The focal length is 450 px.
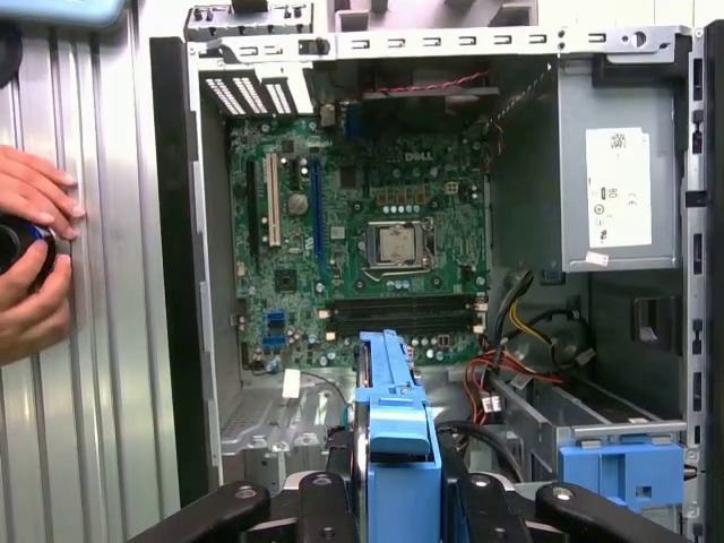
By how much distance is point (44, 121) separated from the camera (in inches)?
17.28

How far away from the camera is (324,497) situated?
0.105 meters

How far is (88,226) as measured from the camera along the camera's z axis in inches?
17.54

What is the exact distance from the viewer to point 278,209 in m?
0.419

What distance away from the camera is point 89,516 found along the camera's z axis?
18.14 inches

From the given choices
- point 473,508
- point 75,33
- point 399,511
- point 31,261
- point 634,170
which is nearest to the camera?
point 473,508

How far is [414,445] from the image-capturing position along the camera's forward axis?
0.128 meters

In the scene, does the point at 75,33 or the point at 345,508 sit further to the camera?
the point at 75,33

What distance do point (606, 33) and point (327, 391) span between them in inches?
13.84

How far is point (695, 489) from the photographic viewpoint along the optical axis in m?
0.301

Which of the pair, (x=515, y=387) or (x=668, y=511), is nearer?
(x=668, y=511)

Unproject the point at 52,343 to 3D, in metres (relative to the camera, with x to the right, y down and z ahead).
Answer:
(-0.309, 0.066, 0.443)

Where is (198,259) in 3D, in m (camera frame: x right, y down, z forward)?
(-0.103, -0.011, 0.282)

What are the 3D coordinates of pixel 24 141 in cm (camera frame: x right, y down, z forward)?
(-33.6, -13.4, 44.0)

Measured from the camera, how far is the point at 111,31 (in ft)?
1.397

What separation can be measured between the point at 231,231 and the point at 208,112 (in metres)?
0.114

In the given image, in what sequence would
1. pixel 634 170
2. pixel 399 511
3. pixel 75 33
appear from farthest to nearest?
pixel 75 33, pixel 634 170, pixel 399 511

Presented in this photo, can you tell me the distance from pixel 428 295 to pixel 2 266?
15.34 inches

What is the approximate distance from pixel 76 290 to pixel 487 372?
41.7 cm

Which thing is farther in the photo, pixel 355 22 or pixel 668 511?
pixel 355 22

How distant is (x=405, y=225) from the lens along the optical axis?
0.432 meters

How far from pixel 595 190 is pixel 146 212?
0.401 metres

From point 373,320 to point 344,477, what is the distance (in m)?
0.310
